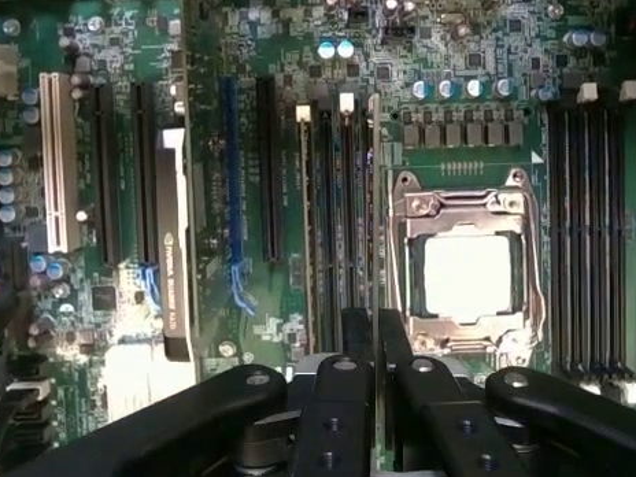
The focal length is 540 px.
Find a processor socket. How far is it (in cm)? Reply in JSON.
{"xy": [463, 263], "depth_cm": 26.6}
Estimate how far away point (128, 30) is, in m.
0.267
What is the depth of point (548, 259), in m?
0.273
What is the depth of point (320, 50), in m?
0.258
